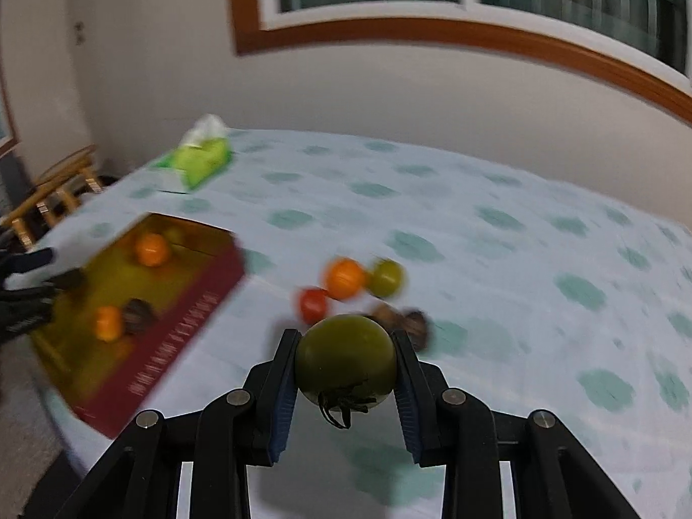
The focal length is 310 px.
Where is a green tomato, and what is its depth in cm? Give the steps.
Position in the image: (387, 277)
Edges: (375, 296), (396, 262)
Size in pixels = √((396 − 375)² + (296 − 262)²) = 40 px
Actual size ≈ 3.6 cm
Distance = focal length × actual size / size in pixels = 310 × 3.6 / 40 = 27.9 cm
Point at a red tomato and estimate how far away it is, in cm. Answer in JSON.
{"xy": [311, 298], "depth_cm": 26.2}
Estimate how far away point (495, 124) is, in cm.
64.8
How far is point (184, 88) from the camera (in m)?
1.074
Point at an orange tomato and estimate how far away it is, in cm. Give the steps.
Position in the image: (345, 277)
Edges: (329, 265), (357, 293)
Size in pixels = √((357 − 329)² + (293 − 265)²) = 40 px
Actual size ≈ 3.5 cm
Distance = focal length × actual size / size in pixels = 310 × 3.5 / 40 = 27.1 cm
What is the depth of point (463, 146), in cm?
72.6
